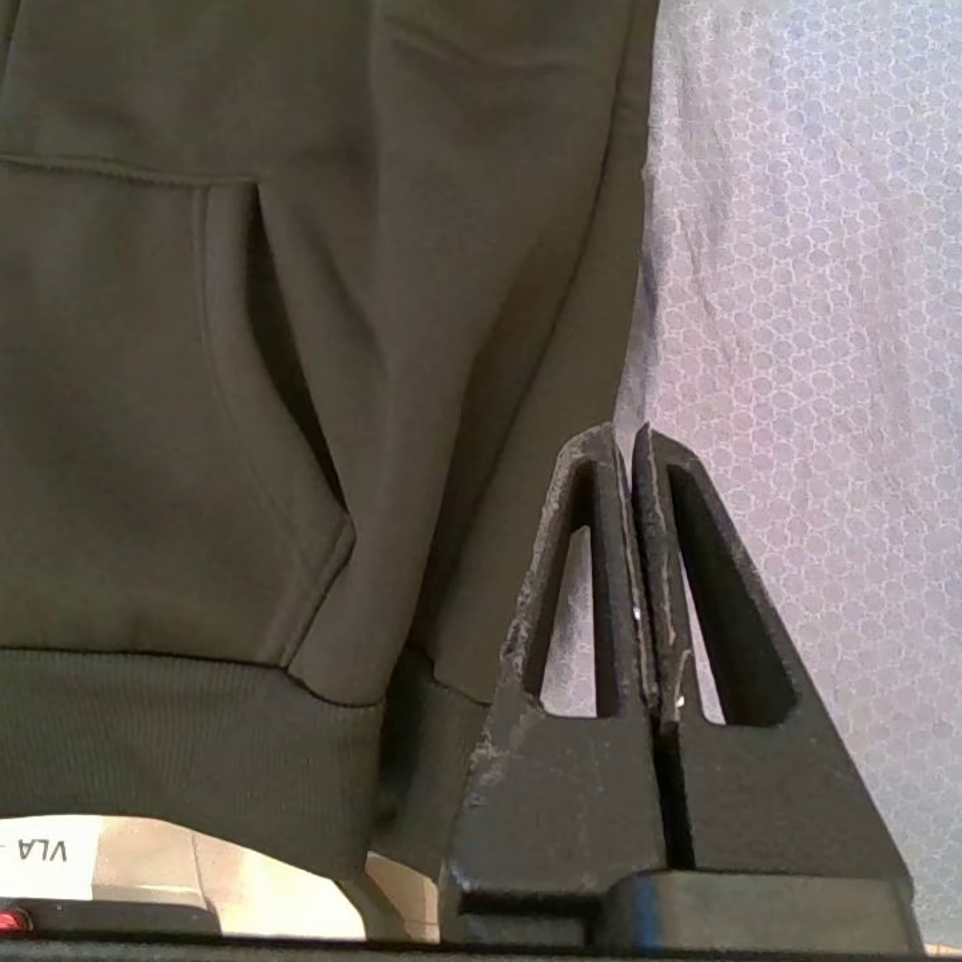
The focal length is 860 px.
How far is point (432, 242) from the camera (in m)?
0.262
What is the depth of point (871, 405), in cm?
27.2
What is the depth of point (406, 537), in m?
0.242
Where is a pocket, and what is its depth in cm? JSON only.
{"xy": [139, 525], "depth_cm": 26.4}
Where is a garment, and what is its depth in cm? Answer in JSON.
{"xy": [163, 269], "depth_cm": 27.7}
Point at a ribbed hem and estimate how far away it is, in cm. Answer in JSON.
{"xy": [181, 739], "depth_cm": 26.0}
